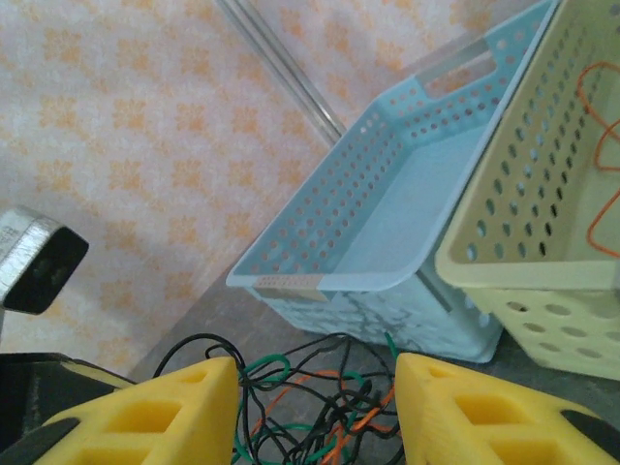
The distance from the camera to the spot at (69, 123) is 21.8 inches.
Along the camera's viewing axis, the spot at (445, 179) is 14.4 inches out.
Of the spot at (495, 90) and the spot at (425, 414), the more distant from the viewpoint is the spot at (495, 90).
